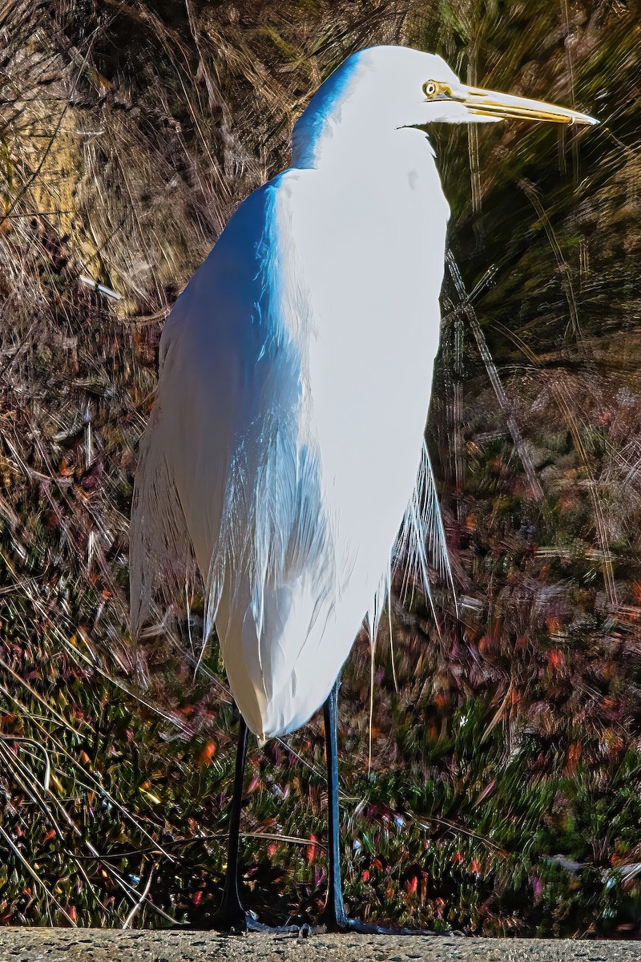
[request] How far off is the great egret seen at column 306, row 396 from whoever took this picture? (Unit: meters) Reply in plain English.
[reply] In this image, the depth of the great egret seen at column 306, row 396 is roughly 0.988 meters.
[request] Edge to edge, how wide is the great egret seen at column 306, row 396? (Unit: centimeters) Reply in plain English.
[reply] The great egret seen at column 306, row 396 is approximately 20.6 centimeters in width.
